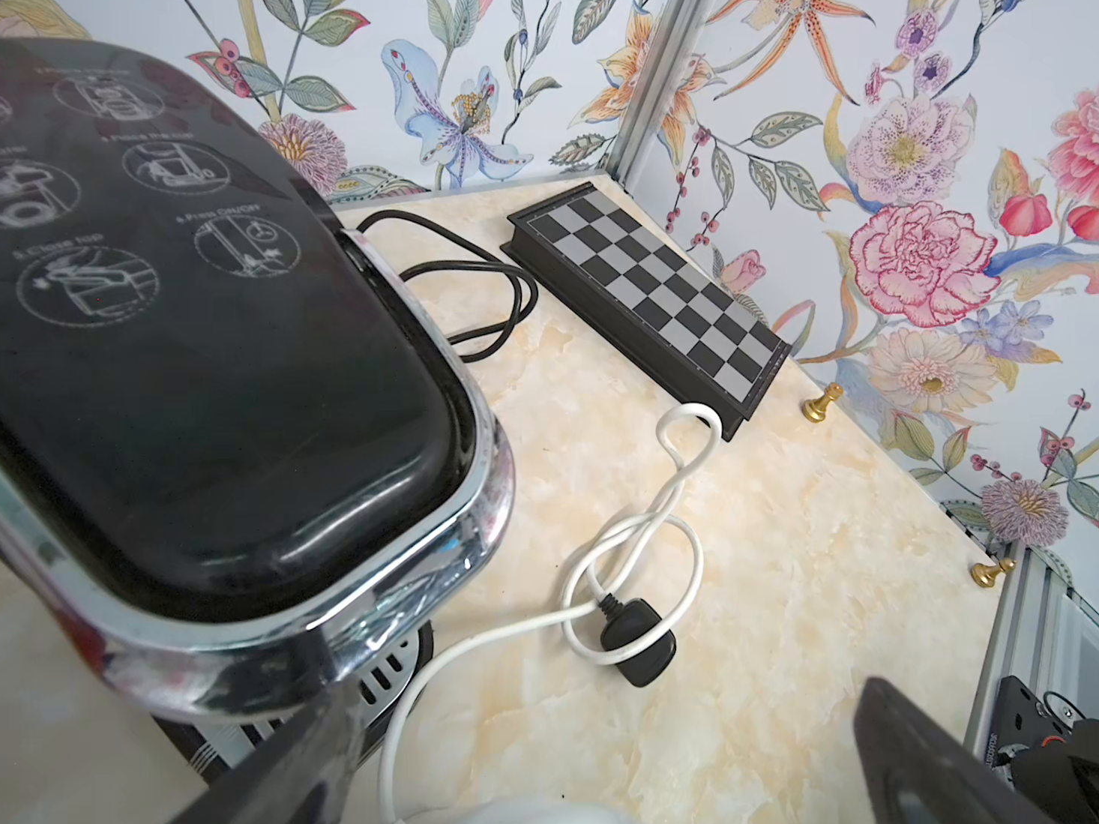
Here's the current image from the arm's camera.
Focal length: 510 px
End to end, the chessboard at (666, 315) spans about 31.3 centimeters.
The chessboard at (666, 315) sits 53.8 centimeters from the camera.
